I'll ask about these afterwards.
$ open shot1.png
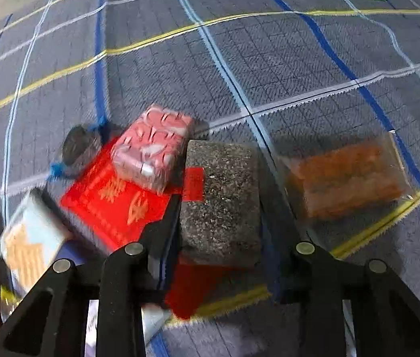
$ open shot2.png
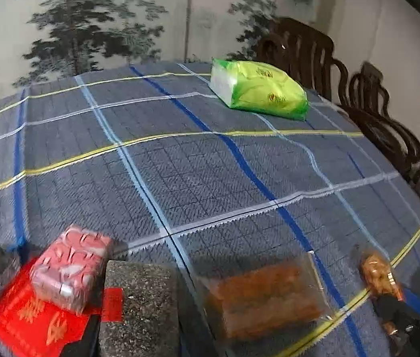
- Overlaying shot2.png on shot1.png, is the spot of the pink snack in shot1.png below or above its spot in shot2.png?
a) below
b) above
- b) above
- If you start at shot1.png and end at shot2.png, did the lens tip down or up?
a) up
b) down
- a) up
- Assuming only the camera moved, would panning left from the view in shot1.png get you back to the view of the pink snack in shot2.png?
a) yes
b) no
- b) no
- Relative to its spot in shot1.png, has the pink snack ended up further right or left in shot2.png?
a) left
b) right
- a) left
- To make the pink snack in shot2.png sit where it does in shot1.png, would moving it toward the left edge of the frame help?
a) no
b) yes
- a) no
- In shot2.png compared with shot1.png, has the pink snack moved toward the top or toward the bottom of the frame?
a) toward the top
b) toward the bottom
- b) toward the bottom
